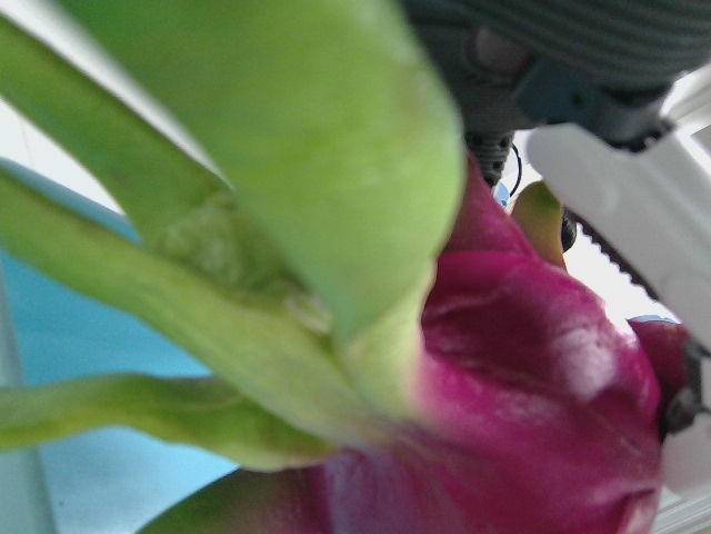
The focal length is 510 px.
Which object lies further away from the lens, the point at column 270, row 117 or the point at column 518, row 241? Answer: the point at column 518, row 241
How far away from the viewer does the point at column 260, row 473 sit? Answer: 119 mm
What depth would a depth sensor at the camera report for the point at column 406, row 445? Answer: 95 mm
Estimate the distance between the camera and the point at column 311, row 510. Answer: 113 mm
How far away does the point at column 666, row 132 sit from the point where this was shot? Answer: 74 mm
Checking: how far is the point at column 191, row 104 from my camera right now? Answer: 64 mm
What is the direct line distance between the point at column 311, row 510 and the point at column 518, row 241? Answer: 73 mm
